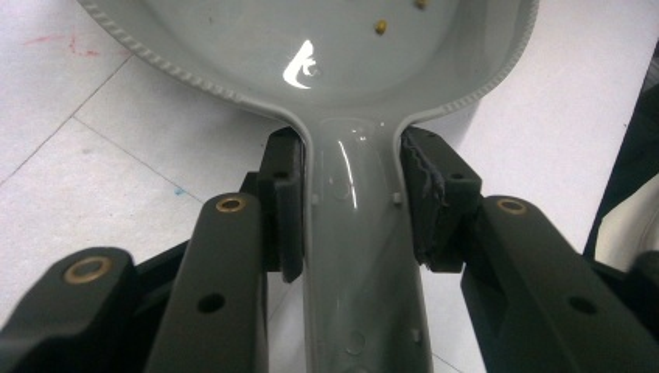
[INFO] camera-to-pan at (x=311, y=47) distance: 0.130 m
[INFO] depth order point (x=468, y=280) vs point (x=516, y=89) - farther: point (x=516, y=89)
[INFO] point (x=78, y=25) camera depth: 0.118 m
